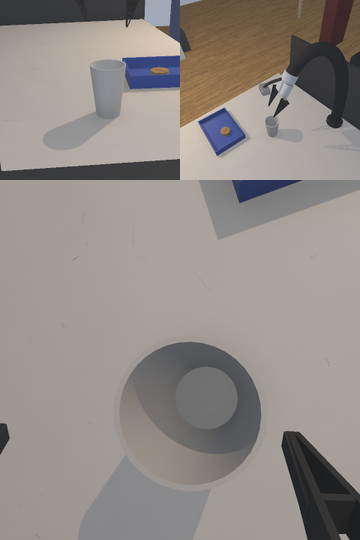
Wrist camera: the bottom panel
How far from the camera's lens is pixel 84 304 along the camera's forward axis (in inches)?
12.82

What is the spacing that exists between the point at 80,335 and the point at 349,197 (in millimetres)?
226

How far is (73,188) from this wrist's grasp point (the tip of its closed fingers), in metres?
0.276

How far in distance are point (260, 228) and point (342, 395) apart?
13.7 centimetres

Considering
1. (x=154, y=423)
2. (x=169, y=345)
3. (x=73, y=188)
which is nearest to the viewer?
(x=169, y=345)

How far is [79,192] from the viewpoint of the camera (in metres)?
0.329

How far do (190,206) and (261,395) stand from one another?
0.184 metres

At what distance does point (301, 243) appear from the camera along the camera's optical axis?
11.93 inches

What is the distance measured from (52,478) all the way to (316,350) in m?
0.226

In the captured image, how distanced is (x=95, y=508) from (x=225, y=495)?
0.102 meters

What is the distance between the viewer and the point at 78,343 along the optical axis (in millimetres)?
326

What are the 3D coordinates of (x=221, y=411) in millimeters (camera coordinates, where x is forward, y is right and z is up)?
(304, 31, -38)

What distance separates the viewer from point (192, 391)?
308 millimetres

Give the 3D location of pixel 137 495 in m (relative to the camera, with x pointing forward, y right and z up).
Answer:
(0.316, -0.033, -0.104)

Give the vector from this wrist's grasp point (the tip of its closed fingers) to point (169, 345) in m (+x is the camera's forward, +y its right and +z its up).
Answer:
(0.087, 0.004, 0.028)

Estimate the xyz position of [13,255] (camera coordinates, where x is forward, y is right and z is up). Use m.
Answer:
(0.335, -0.136, 0.085)

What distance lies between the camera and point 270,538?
0.301 meters

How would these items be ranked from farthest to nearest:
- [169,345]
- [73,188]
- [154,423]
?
[73,188], [154,423], [169,345]

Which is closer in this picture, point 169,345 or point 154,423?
point 169,345

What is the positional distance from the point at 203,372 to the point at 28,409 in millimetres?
145

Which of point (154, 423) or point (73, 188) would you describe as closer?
point (154, 423)

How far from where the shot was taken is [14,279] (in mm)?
335

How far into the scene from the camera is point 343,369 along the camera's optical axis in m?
0.297

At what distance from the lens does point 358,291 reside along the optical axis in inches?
11.68
